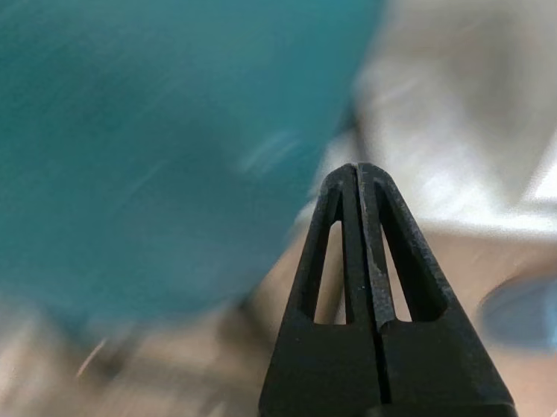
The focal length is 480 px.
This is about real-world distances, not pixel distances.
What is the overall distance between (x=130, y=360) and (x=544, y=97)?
83.0cm

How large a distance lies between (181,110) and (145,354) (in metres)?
0.668

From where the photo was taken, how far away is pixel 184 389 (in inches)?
31.38

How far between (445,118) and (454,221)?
0.830 ft

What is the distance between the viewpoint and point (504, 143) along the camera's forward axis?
931mm

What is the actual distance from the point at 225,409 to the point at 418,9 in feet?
3.344

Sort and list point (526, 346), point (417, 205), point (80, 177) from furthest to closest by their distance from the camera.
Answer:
point (417, 205), point (526, 346), point (80, 177)

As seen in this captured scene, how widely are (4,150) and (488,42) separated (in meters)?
1.104

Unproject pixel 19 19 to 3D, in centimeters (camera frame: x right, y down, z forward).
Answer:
(-14.5, -10.6, 27.9)

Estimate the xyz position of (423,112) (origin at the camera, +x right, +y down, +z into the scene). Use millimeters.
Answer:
(316, -208, 1008)

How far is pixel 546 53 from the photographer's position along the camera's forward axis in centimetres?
76.5

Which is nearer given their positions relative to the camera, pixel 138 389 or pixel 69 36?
pixel 69 36

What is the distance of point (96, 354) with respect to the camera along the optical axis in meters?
0.855

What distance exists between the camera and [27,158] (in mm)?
262

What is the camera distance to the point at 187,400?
78.8cm

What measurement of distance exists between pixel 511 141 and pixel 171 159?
0.858 metres

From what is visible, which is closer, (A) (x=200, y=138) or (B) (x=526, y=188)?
(A) (x=200, y=138)

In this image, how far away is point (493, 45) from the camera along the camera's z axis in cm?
107.8

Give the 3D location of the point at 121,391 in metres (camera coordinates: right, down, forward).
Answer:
(-0.255, 0.300, 0.815)

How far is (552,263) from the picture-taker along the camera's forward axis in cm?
79.4

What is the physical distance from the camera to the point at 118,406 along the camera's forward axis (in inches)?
31.65

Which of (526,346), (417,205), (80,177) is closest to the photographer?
(80,177)

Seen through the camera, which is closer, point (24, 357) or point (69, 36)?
point (69, 36)
